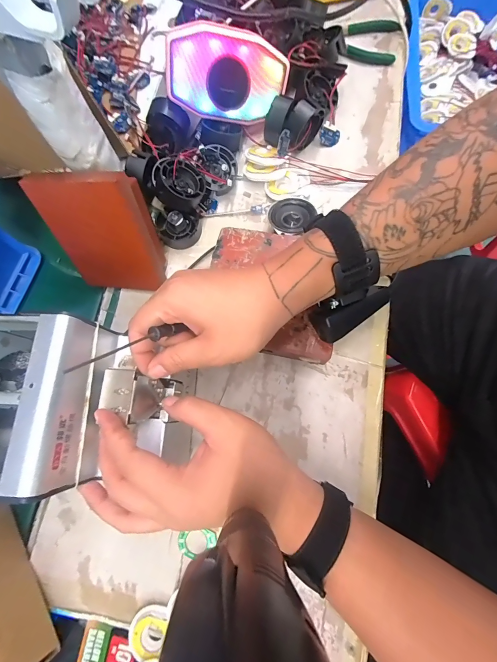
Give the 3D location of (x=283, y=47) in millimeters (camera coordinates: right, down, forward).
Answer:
(50, -406, 422)

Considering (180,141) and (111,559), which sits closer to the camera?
(111,559)

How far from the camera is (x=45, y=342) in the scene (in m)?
0.209

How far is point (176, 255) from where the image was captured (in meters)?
0.381

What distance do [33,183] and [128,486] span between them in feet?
0.929

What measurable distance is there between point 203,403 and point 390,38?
0.573m

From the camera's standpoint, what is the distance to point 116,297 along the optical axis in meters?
0.374

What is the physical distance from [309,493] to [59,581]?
0.913 feet

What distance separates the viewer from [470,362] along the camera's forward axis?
384 mm

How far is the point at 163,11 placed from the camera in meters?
0.442

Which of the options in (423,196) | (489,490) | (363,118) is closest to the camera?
(423,196)

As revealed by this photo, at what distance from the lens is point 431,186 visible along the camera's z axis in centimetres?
20.2

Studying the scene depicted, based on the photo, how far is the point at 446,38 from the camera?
617mm

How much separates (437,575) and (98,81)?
636 millimetres

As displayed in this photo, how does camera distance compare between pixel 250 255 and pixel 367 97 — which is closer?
pixel 250 255

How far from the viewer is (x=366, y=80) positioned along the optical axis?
16.41 inches

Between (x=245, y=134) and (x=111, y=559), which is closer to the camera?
(x=111, y=559)

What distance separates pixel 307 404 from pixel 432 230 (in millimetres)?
198

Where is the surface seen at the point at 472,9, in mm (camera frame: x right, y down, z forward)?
(475, -684, 627)

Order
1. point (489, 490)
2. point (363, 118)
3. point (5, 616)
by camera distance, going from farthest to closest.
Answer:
point (363, 118) → point (489, 490) → point (5, 616)

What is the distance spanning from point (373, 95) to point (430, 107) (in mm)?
266

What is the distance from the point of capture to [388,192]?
210mm

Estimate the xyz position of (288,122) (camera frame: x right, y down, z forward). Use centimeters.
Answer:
(5.0, -25.9, 36.7)
